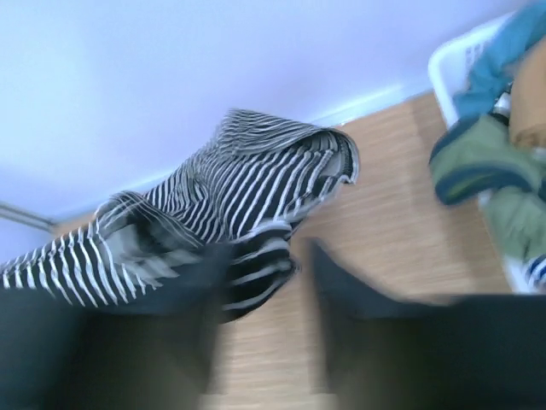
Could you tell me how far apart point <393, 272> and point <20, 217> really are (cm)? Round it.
88
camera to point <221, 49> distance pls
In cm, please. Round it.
46
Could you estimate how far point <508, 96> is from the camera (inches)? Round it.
14
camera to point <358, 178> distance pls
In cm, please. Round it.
51
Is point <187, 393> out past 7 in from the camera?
no
